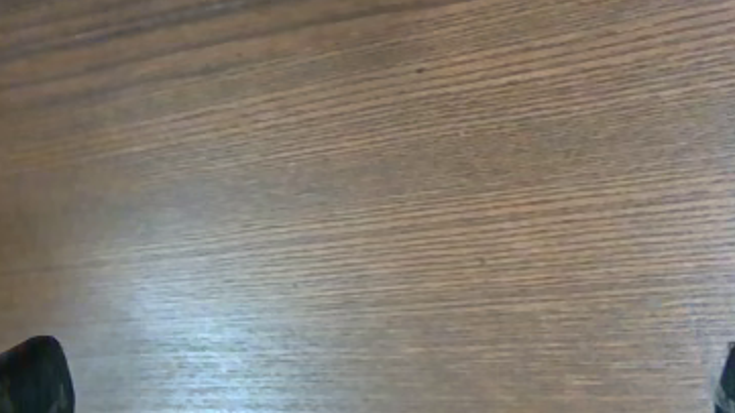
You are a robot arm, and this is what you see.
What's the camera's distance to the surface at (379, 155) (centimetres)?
About 22.5 centimetres.
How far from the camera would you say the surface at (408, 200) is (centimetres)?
Estimated at 22.6 centimetres.
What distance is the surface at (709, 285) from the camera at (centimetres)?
It's about 20.1 centimetres away.
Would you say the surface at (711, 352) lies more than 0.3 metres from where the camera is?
no
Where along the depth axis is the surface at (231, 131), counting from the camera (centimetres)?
Its depth is about 24.2 centimetres.
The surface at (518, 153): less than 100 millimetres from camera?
no
